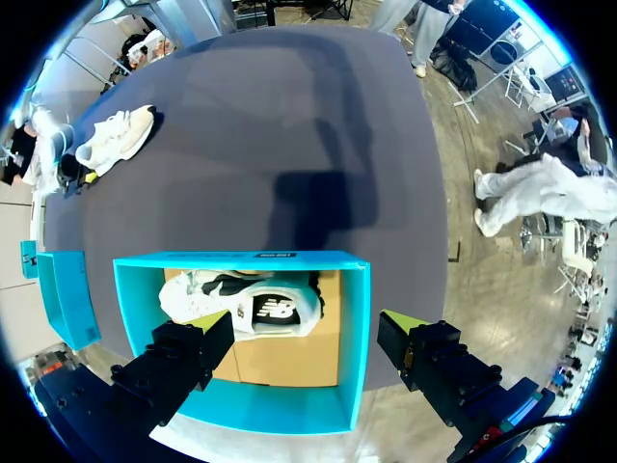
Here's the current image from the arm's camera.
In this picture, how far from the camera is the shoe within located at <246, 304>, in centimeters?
25.0 centimeters.
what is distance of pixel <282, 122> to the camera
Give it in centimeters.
35.1 centimeters.
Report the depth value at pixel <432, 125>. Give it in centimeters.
35.7 centimeters.
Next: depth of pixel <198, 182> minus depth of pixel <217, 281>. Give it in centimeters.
5.9 centimeters.
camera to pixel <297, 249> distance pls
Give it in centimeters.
35.2 centimeters.
